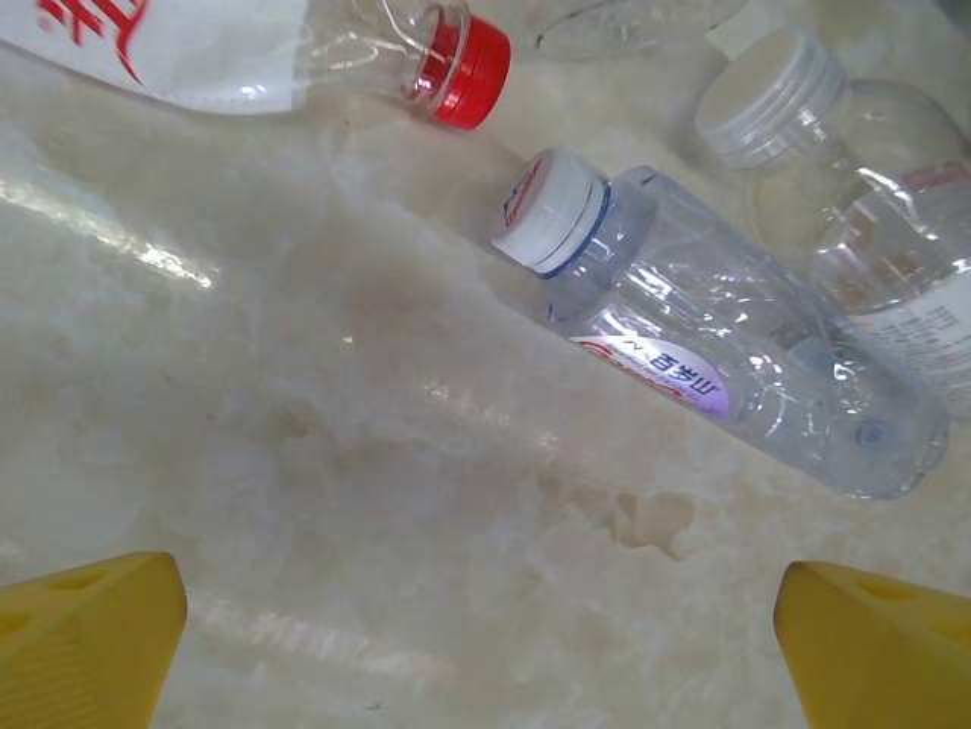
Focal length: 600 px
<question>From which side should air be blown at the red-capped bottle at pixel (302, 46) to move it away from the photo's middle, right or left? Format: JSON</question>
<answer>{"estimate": "right"}</answer>
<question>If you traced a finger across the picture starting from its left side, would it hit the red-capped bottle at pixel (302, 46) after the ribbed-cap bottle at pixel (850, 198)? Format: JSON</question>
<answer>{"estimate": "no"}</answer>
